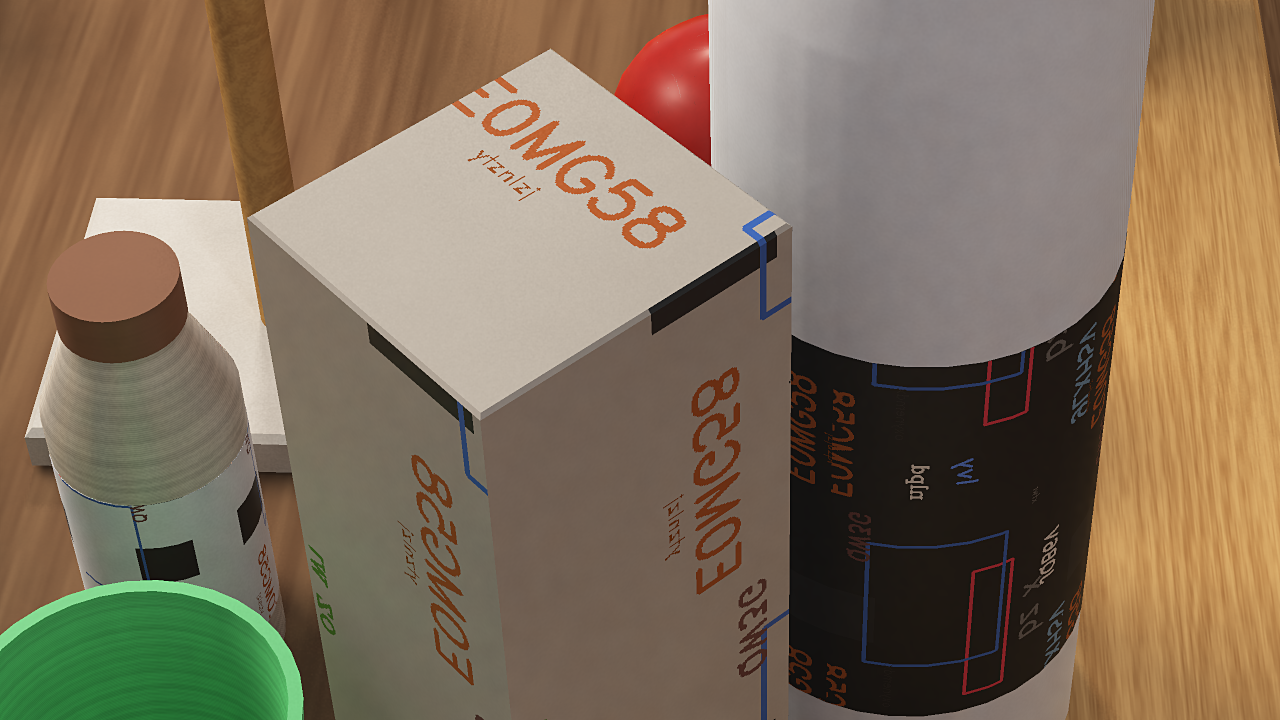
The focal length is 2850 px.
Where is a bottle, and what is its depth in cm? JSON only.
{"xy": [151, 430], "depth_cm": 65.2}
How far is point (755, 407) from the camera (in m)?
0.54
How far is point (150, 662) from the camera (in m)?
0.61
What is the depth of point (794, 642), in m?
0.65
